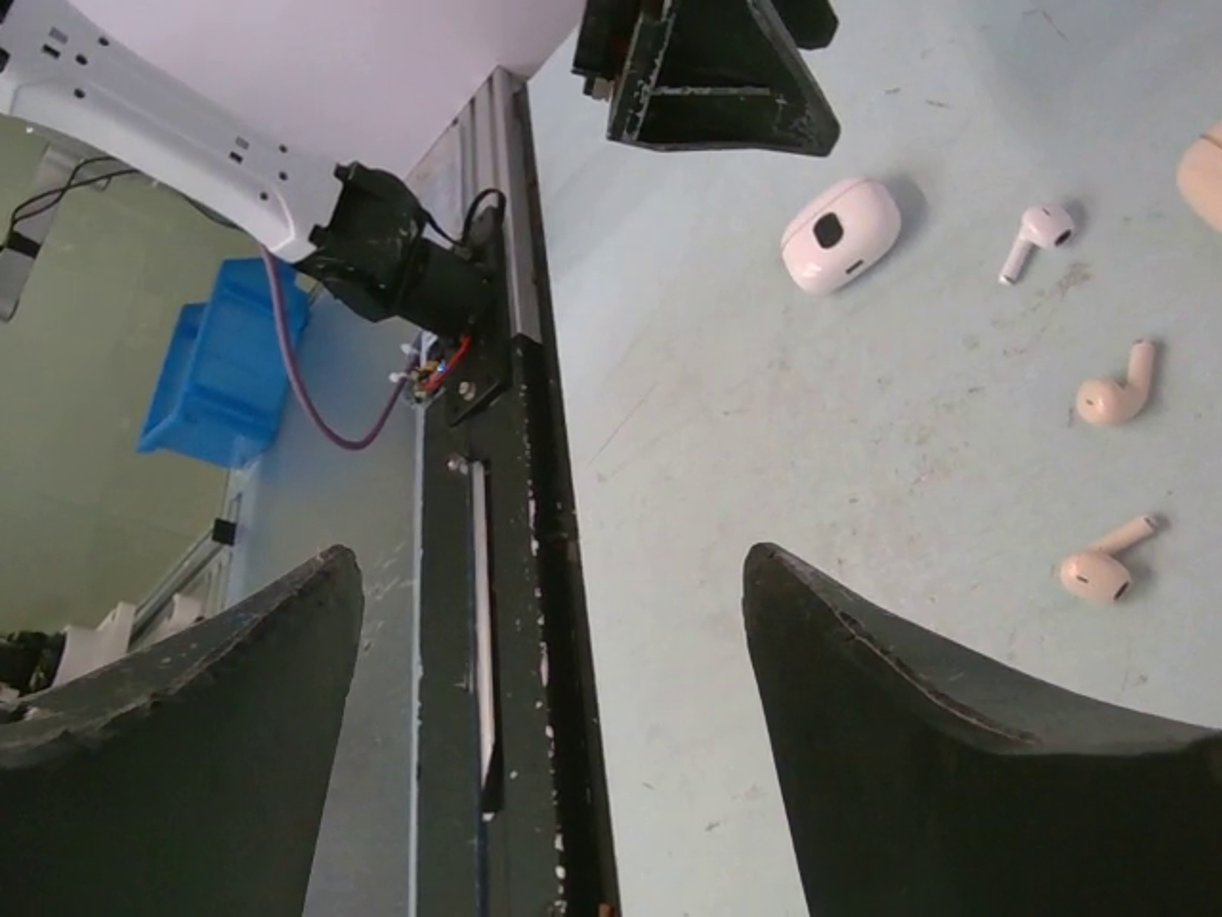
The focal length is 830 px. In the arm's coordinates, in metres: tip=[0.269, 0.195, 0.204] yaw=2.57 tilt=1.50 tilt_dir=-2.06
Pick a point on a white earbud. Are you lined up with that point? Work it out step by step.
White earbud: at (1110, 402)
Going straight down, the gripper lands at: (1013, 744)
Offset right in the picture ≈ 0.065 m
Offset up in the picture ≈ 0.093 m
Picture right, in the arm's axes = (cos(yaw), sin(yaw)) = (cos(2.57), sin(2.57)) = (-0.841, 0.541)
Picture up, in the arm's axes = (-sin(yaw), cos(yaw)) = (-0.541, -0.841)
Move = offset right · picture right + offset up · picture up = 0.065 · (-0.841, 0.541) + 0.093 · (-0.541, -0.841) = (-0.105, -0.043) m
New position = tip + move = (0.269, 0.195) + (-0.105, -0.043) = (0.164, 0.152) m
Length of the move = √((-0.105)² + (-0.043)²) = 0.113 m
Lined up (within 0.02 m)? 0.113 ≥ 0.02, so no
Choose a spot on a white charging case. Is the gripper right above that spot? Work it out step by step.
White charging case: at (841, 234)
Going straight down, the gripper lands at: (1013, 744)
Offset right in the picture ≈ 0.002 m
Offset up in the picture ≈ 0.214 m
Picture right, in the arm's axes = (cos(yaw), sin(yaw)) = (cos(2.57), sin(2.57)) = (-0.841, 0.541)
Picture up, in the arm's axes = (-sin(yaw), cos(yaw)) = (-0.541, -0.841)
Move = offset right · picture right + offset up · picture up = 0.002 · (-0.841, 0.541) + 0.214 · (-0.541, -0.841) = (-0.117, -0.179) m
New position = tip + move = (0.269, 0.195) + (-0.117, -0.179) = (0.152, 0.016) m
Length of the move = √((-0.117)² + (-0.179)²) = 0.214 m
Lined up (within 0.02 m)? 0.214 ≥ 0.02, so no
